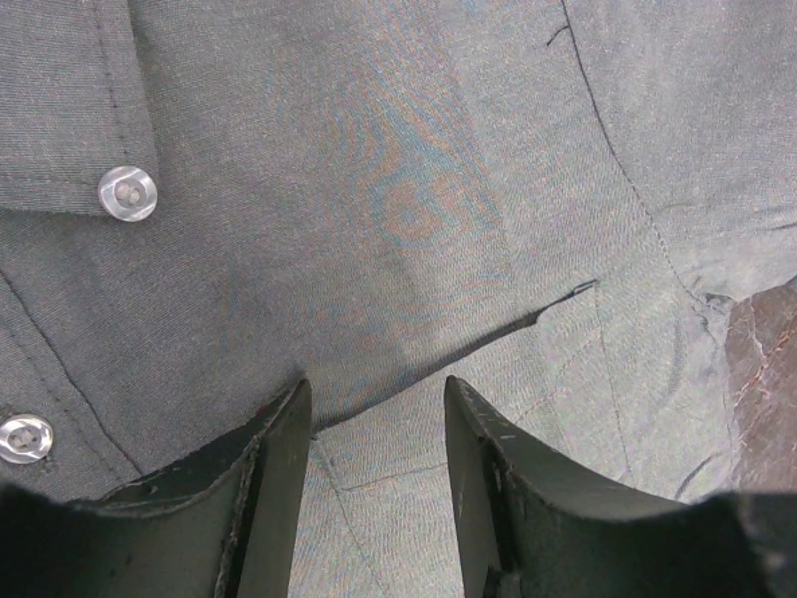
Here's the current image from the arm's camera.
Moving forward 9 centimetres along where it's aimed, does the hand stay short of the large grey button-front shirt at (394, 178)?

No

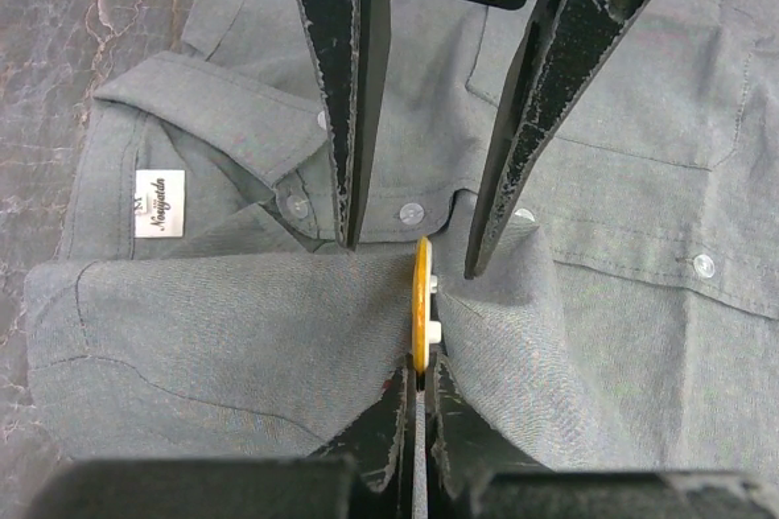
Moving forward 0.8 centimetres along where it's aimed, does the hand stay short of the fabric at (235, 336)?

Yes

